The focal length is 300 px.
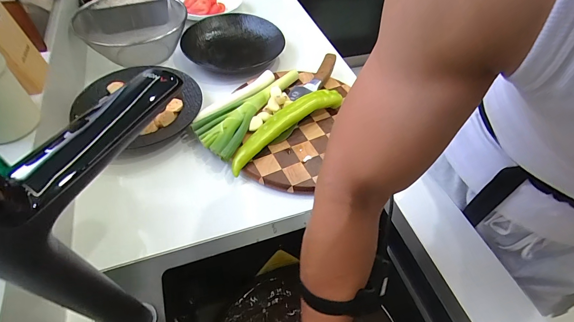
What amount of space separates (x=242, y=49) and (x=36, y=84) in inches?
16.47

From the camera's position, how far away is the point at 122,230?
0.46 m

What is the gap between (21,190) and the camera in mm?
175

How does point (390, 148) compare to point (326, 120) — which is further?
point (326, 120)

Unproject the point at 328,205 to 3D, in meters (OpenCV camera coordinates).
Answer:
(0.041, 0.045, 0.300)

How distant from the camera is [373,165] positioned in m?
0.27

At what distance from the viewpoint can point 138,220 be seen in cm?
46.5

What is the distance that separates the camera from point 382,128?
9.99 inches

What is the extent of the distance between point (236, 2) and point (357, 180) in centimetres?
107.2

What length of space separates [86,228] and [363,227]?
0.39m

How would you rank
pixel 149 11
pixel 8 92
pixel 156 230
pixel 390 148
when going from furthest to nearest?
1. pixel 149 11
2. pixel 156 230
3. pixel 8 92
4. pixel 390 148

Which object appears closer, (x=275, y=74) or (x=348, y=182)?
(x=348, y=182)

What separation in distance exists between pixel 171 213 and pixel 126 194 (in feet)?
0.24

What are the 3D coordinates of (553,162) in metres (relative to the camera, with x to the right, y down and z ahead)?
(0.297, 0.002, 0.335)

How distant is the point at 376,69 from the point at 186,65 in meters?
0.50

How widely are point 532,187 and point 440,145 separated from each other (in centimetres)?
23.8

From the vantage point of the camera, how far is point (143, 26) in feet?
2.53

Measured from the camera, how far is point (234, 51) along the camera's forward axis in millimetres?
707

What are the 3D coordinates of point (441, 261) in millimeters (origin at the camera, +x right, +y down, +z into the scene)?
(236, 153, 457)

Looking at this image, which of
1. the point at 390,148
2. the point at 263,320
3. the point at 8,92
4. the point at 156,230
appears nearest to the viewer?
the point at 390,148

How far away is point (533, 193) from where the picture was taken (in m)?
0.39

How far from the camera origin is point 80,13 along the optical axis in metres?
0.66

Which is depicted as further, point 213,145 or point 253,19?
point 253,19
